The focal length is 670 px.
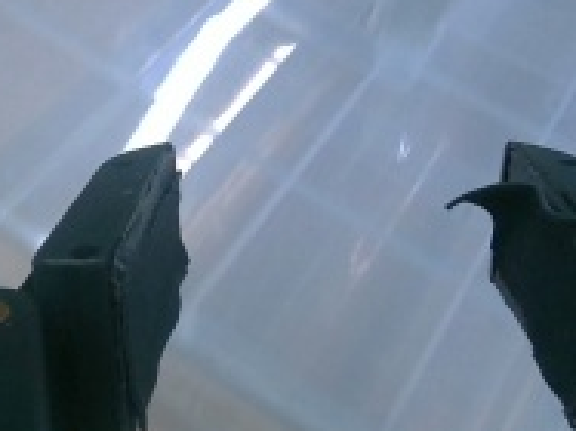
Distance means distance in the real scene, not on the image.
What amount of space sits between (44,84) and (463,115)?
0.232 meters

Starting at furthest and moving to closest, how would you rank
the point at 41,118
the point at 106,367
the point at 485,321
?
the point at 41,118 > the point at 485,321 > the point at 106,367

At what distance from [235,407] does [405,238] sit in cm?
11.8

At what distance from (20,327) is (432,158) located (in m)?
0.310

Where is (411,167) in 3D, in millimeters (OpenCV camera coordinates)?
(66, -26, 356)

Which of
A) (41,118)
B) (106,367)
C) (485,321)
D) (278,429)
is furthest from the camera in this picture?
(41,118)

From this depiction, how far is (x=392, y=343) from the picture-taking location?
0.311 m

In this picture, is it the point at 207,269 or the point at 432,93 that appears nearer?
the point at 207,269

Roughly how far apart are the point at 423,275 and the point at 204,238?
109 mm

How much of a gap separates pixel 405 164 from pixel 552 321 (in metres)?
0.270

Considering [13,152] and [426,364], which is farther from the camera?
[13,152]

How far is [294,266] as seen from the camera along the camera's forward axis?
1.067 ft

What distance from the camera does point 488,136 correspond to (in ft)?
1.208

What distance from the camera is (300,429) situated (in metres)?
0.289

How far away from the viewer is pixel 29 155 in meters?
0.343

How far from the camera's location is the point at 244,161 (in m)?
0.351

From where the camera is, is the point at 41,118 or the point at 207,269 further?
the point at 41,118

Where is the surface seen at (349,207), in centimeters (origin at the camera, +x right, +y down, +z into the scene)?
(3.2, -0.4, 34.3)

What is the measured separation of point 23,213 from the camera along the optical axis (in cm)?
32.7

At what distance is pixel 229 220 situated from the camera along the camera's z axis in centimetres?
33.4

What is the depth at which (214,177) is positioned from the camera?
0.345 metres

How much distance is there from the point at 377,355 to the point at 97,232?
0.241 meters

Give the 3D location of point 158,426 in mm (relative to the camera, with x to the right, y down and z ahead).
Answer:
(-55, 90, 285)
